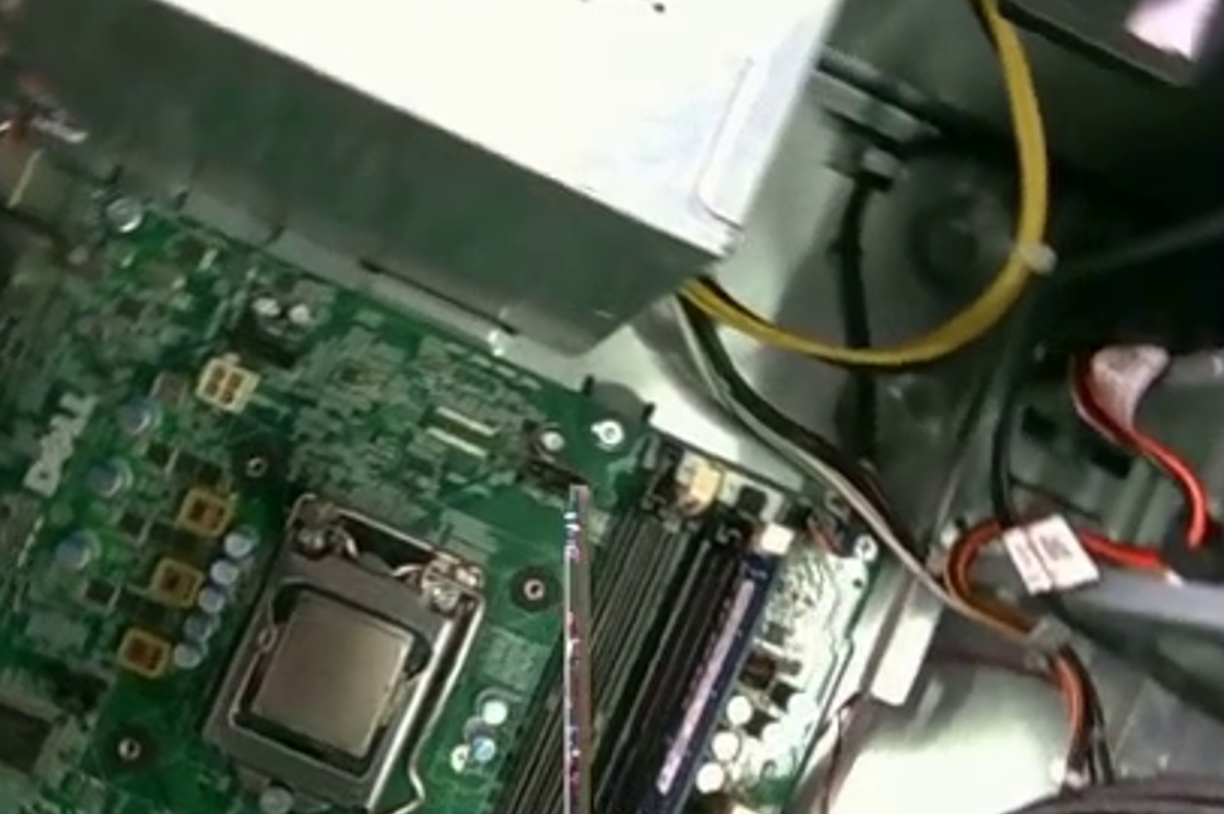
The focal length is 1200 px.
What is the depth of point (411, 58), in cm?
16.0
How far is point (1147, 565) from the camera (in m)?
0.25
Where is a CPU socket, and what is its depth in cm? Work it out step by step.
Position in the image: (366, 622)
Edges: (298, 801), (402, 534)
Size in pixels = √((402 − 298)² + (801 − 534)²) = 287 px
True size ≈ 6.9 cm
Depth = focal length × true size ÷ size in pixels = 1200 × 6.9 ÷ 287 = 28.9 cm
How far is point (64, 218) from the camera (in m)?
0.29
